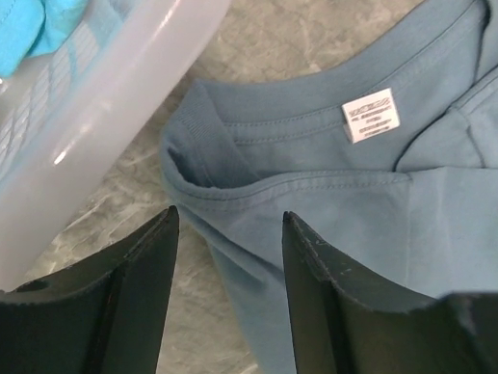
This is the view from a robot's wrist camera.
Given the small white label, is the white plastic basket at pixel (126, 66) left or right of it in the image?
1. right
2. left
2
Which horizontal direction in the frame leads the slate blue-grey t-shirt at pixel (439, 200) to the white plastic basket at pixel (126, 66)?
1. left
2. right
1
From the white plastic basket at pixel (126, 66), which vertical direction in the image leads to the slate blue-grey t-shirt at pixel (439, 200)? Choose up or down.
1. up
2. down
2
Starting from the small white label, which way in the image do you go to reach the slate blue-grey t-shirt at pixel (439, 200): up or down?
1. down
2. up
1
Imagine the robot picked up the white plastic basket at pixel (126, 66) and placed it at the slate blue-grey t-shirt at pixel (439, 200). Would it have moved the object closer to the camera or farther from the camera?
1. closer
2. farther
2
